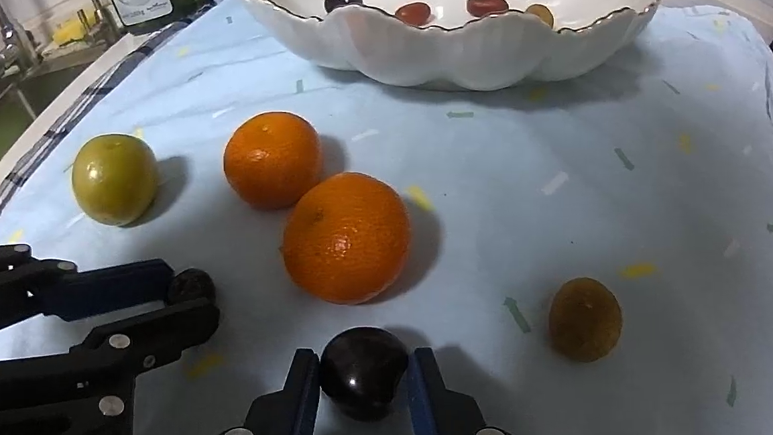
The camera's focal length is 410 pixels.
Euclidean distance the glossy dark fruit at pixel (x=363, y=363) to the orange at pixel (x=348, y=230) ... 4.1 cm
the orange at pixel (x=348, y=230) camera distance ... 13.1 cm
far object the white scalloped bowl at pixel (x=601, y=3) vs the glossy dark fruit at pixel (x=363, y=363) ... the white scalloped bowl
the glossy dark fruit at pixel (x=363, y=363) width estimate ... 2.5 cm
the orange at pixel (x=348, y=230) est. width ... 4.3 cm
